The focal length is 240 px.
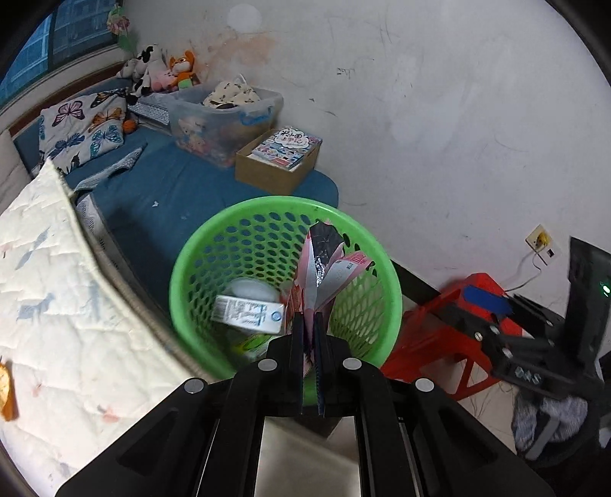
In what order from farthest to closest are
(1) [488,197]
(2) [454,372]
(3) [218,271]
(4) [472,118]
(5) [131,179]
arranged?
(2) [454,372], (5) [131,179], (1) [488,197], (4) [472,118], (3) [218,271]

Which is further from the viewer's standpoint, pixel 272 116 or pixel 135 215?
pixel 272 116

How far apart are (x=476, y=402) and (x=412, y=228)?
0.880m

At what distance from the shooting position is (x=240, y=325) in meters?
0.312

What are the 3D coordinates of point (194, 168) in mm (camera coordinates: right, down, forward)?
(-410, -342, 761)

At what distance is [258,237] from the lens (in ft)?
1.198

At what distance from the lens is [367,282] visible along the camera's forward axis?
32.8 centimetres

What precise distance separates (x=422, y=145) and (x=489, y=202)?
0.301 m

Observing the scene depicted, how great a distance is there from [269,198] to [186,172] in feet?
2.009

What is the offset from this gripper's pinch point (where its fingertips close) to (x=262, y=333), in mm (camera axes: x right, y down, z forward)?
(-59, 70, 190)

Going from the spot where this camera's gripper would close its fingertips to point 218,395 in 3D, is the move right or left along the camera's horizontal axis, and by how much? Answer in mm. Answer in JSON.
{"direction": "left", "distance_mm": 29}

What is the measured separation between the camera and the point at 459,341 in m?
0.527

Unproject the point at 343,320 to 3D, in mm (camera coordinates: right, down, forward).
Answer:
(66, 102, 389)

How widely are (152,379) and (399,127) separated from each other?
0.831 meters

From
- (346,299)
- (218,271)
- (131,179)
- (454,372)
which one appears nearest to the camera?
(218,271)

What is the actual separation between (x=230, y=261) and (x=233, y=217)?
7.9 centimetres

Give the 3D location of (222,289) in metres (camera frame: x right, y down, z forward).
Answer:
(-0.128, 0.046, 0.354)

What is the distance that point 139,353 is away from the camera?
5.78 inches

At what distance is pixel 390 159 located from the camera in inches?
28.28

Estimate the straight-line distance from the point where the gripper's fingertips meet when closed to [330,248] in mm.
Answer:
45

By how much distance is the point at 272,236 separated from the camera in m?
0.374

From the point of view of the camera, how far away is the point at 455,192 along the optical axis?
2.145ft

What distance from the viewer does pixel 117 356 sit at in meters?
0.138

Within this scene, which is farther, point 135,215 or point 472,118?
point 135,215

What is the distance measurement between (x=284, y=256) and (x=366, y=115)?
589 mm

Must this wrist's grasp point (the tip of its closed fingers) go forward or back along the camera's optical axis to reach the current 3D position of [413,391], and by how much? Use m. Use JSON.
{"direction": "back", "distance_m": 0.069}

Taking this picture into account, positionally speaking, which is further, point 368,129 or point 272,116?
point 272,116
